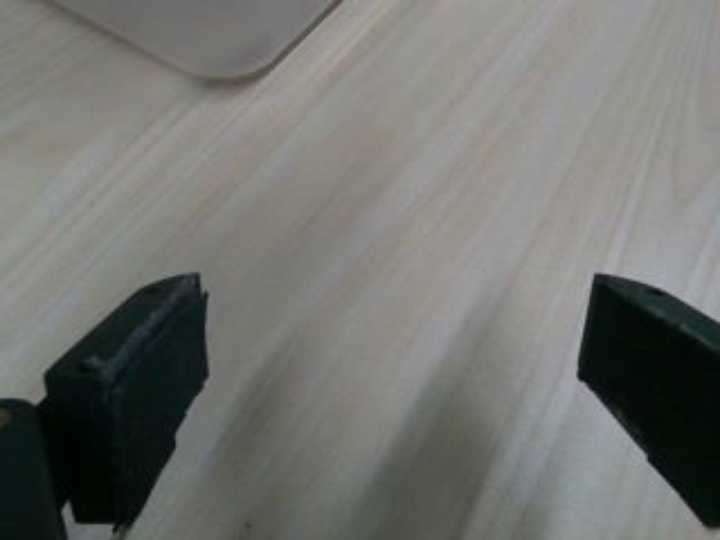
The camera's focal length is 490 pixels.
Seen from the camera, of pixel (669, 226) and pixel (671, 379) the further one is pixel (669, 226).
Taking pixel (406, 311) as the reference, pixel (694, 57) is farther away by 2.4 in.
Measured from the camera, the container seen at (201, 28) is 6.8 in away.
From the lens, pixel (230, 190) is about 5.7 in away.
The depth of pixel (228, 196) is 5.7 in.
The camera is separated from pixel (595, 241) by 5.9 in.
